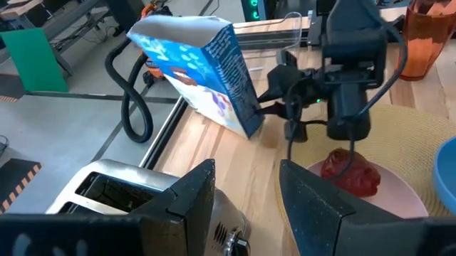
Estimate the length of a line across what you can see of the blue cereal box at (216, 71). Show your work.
Physical size ~ 29.3 cm
Edge pixels: (167, 16), (261, 121)
Apparent size = sqrt((261 - 167)**2 + (121 - 16)**2) = 141 px
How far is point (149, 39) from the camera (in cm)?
40.1
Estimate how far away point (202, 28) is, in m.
0.356
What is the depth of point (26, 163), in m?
2.166
